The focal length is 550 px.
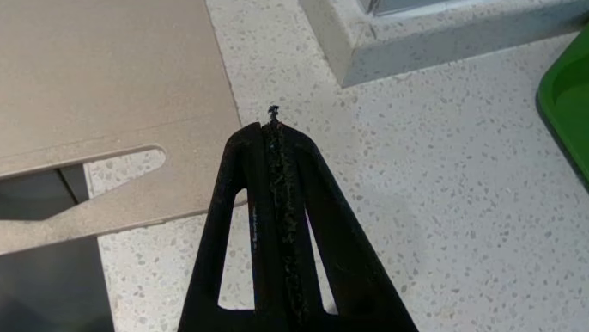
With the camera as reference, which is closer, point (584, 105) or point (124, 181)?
point (124, 181)

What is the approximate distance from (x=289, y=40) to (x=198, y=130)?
0.09 metres

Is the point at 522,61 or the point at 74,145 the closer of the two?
the point at 74,145

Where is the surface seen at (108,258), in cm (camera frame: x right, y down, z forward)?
(-10.1, 5.0, 28.9)

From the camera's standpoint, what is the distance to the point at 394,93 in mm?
356

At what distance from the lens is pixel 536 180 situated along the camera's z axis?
0.33 m

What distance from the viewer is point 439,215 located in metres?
0.32

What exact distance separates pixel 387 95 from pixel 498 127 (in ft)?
0.22

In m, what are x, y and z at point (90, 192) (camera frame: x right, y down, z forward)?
(-0.116, 0.015, 0.301)

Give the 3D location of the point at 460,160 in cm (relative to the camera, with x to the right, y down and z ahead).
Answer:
(9.4, -0.3, 33.6)

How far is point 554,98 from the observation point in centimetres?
36.6

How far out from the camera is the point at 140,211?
0.30 m

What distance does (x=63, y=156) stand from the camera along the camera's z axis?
0.31 metres

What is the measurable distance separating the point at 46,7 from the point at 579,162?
34.0cm

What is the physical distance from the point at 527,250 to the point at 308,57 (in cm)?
17.0

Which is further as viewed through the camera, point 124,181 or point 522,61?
point 522,61

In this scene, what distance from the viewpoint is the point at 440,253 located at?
30.5 cm

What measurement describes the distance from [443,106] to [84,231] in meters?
0.23

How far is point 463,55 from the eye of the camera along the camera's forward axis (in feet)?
1.21

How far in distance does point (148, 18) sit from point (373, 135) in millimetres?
165

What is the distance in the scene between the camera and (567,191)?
0.33m
